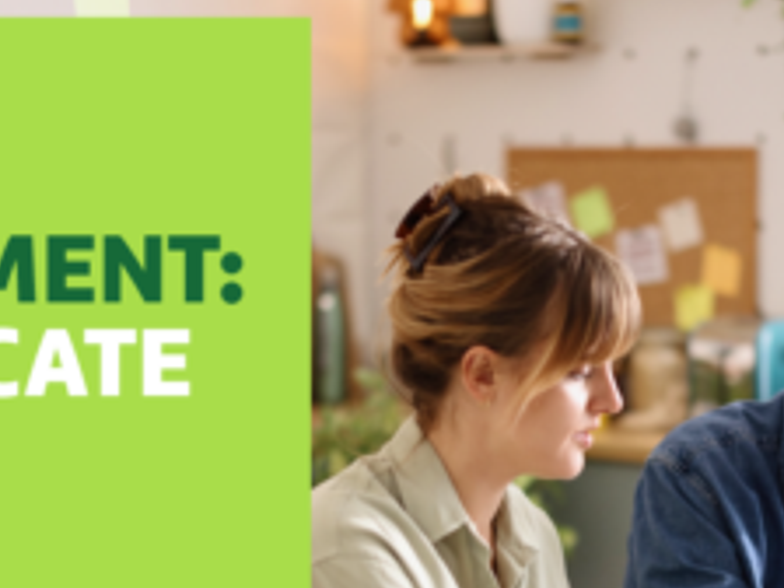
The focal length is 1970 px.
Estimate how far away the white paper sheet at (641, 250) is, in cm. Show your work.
Opposite edges: (636, 226), (648, 284)
Actual size ≈ 12.0 cm
Size in the image = sqrt((648 - 636)^2 + (284 - 226)^2) = 59 px
Depth = focal length * actual size / size in the image = 1970 * 12.0 / 59 = 400.7 cm
